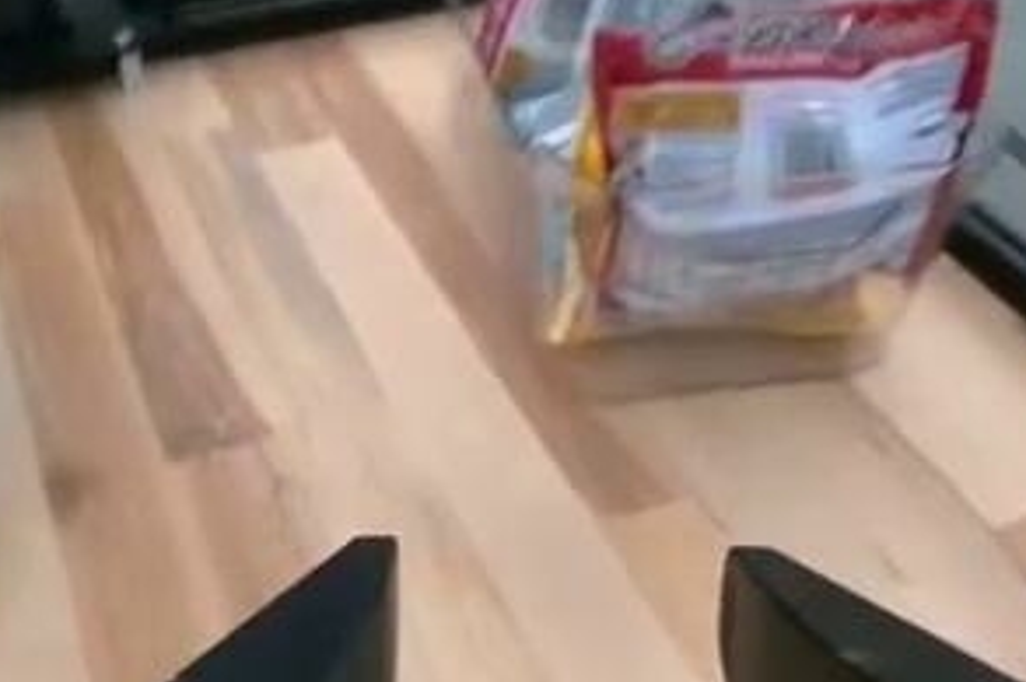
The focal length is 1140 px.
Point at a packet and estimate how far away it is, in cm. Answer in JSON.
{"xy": [782, 152], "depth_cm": 37.4}
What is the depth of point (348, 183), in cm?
54.5
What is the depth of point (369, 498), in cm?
40.7
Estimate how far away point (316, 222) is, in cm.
52.3
